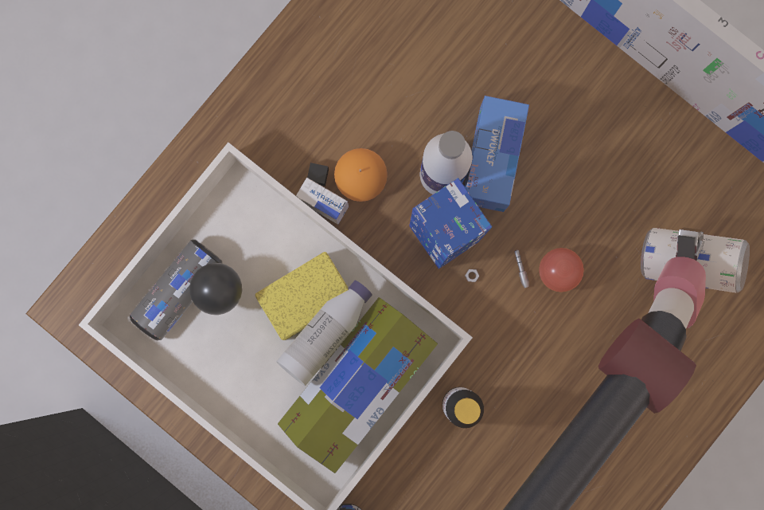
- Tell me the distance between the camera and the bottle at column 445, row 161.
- 1.32 m
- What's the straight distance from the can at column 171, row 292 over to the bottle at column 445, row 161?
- 0.40 m
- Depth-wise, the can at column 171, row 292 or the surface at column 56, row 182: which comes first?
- the can at column 171, row 292
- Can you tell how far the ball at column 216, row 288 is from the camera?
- 1.40 m
